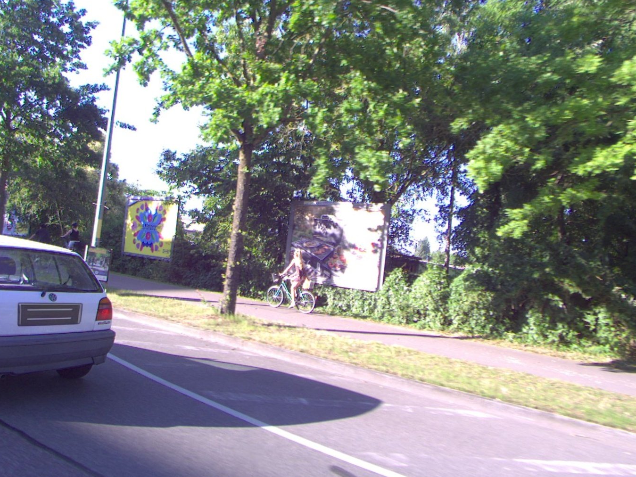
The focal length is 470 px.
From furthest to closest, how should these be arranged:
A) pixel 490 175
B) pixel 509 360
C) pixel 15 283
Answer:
pixel 509 360
pixel 490 175
pixel 15 283

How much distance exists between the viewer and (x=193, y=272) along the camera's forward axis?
19.5 metres

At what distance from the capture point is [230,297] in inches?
396

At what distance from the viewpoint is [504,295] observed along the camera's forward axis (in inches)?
500

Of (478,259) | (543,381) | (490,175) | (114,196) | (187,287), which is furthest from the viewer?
(114,196)

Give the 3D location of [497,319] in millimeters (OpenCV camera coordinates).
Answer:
(5114, 2243, 13527)

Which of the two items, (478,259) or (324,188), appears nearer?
(324,188)

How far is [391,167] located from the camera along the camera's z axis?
25.4 feet

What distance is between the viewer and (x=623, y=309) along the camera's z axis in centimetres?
1145

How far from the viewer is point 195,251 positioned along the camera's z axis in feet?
63.8

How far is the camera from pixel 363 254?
15.9 meters

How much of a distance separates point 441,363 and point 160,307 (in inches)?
260

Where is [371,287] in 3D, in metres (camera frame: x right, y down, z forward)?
(1.78, 1.58, 15.63)

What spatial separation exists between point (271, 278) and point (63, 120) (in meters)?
8.73

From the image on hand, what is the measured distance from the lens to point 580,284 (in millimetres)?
11867

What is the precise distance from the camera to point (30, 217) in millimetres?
26479

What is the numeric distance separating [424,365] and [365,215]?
836cm

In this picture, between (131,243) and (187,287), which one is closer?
(187,287)

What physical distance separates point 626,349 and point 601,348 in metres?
0.52

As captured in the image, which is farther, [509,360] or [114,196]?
[114,196]

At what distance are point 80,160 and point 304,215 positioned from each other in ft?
29.0

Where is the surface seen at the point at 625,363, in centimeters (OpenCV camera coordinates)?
(703, 278, 1099)

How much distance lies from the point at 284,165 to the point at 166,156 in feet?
15.1
